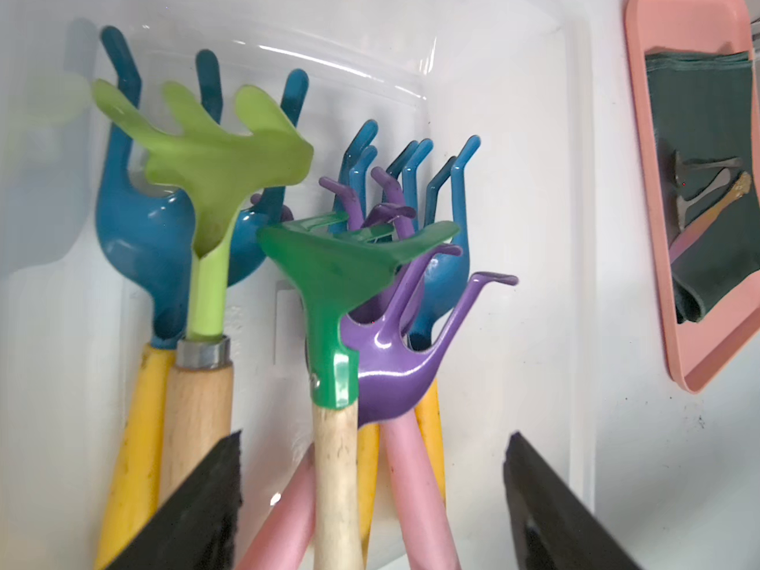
<question>Please find the distance between the pink handle located at [427, 536] and the gripper's fingertips.
(a) 12.7 cm
(b) 9.0 cm</question>
<answer>(a) 12.7 cm</answer>
